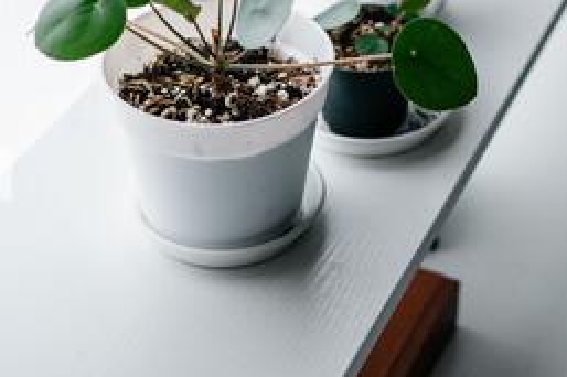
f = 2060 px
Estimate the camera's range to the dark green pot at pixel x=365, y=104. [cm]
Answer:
The dark green pot at pixel x=365, y=104 sits about 119.3 centimeters away.
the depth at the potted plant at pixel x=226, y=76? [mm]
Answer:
I'd estimate 1143 millimeters.
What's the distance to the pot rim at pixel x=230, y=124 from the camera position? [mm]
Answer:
It's 1073 millimeters away.
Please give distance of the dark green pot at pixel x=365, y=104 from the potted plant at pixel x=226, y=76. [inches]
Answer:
About 3.7 inches apart.
